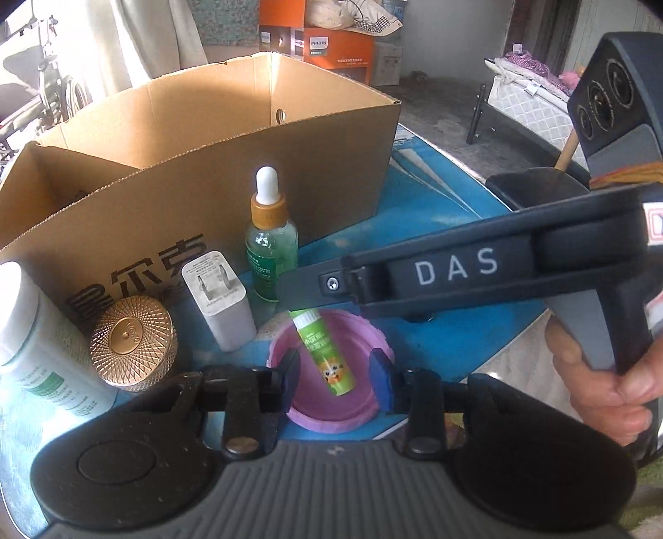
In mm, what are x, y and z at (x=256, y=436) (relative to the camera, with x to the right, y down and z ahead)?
(-18, 35, 62)

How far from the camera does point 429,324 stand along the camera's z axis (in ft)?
0.709

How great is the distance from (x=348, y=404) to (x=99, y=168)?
36.3cm

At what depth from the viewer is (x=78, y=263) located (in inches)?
5.12

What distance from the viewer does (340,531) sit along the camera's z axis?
37 mm

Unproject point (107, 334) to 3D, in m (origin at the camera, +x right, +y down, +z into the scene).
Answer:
(-0.129, 0.030, 0.139)

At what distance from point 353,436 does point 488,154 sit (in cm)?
175.7

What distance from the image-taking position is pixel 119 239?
0.142 metres

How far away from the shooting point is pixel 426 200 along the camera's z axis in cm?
30.9

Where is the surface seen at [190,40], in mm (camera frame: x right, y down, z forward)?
(-621, -1046, 918)

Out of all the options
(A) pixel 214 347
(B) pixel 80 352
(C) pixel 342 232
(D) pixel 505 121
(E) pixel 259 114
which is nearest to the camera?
(B) pixel 80 352

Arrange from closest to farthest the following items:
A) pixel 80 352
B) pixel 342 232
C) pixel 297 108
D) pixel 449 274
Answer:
pixel 449 274 → pixel 80 352 → pixel 342 232 → pixel 297 108

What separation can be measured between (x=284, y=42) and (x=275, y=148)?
4.868ft

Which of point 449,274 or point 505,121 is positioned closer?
point 449,274

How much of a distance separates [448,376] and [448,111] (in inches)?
85.99

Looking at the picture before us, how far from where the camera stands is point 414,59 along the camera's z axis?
2.126m

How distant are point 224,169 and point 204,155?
1.7 cm

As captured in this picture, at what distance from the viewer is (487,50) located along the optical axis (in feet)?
7.745

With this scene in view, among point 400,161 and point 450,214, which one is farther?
point 400,161

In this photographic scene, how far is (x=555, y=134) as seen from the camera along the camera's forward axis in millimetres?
1027

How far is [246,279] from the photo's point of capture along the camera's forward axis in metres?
0.224

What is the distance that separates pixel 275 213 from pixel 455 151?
5.195 ft

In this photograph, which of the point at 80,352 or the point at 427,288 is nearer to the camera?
the point at 427,288
